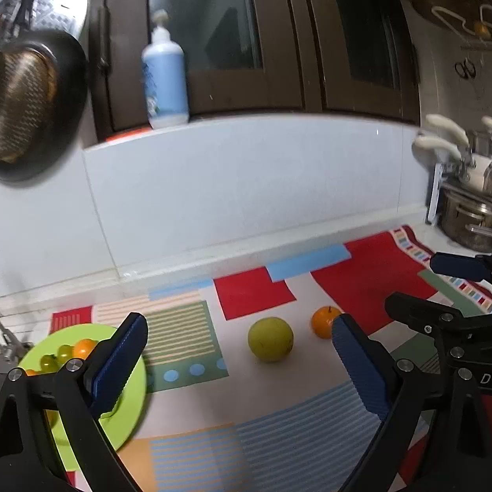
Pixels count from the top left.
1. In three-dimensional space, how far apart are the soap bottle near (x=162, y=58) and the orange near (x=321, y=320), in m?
around 0.393 m
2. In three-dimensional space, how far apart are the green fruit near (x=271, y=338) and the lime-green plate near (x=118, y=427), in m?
around 0.184 m
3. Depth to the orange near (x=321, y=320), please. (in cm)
around 26.0 cm
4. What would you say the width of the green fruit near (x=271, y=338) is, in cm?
around 4.8 cm
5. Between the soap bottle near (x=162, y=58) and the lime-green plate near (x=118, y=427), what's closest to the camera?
the lime-green plate
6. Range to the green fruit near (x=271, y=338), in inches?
around 9.2 in
